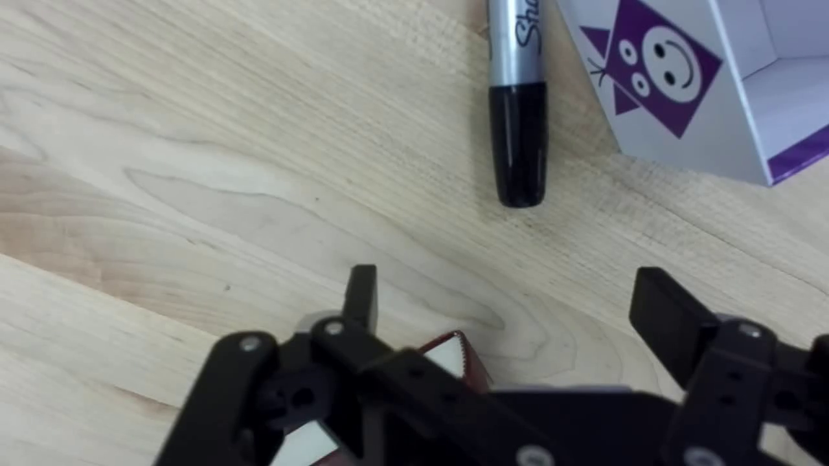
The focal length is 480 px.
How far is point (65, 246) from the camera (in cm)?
19.4
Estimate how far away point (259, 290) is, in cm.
21.0
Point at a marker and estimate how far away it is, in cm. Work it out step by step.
Location: (516, 59)
Edge pixels: (490, 104), (546, 103)
Span in the image = √((546 - 490)² + (104 - 103)²) = 56 px
Actual span ≈ 2.2 cm
Depth = focal length × actual span / span in the image = 480 × 2.2 / 56 = 18.9 cm
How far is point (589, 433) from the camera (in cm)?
8.6
